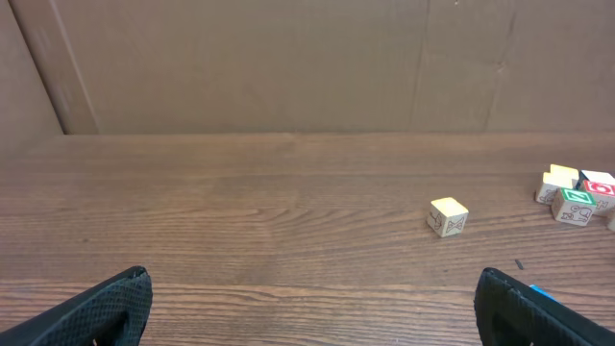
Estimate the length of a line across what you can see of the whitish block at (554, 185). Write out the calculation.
True size ≈ 3.6 cm
Edge pixels: (551, 204), (557, 175)
Apparent size = √((557 − 551)² + (204 − 175)²) = 30 px
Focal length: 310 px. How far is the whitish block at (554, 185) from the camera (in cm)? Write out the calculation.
Distance from the camera = focal length × true size ÷ apparent size = 310 × 3.6 ÷ 30 = 37.2 cm
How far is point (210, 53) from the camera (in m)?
0.56
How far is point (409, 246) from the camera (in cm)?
33.4
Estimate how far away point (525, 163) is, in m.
0.47
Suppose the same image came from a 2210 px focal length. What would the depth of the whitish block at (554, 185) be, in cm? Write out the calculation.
Distance from the camera = focal length × true size ÷ apparent size = 2210 × 3.6 ÷ 30 = 265.2 cm
